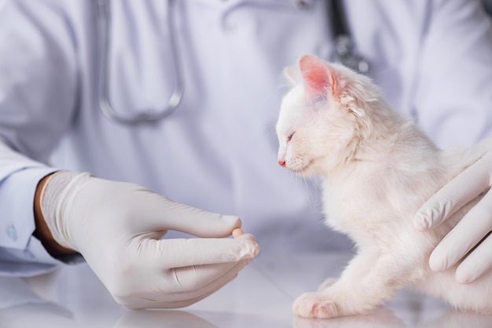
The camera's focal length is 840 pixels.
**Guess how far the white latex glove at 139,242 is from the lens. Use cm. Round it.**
roughly 67 cm

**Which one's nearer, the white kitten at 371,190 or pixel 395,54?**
the white kitten at 371,190

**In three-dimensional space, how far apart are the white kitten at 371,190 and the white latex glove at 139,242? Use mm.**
roughly 188 mm

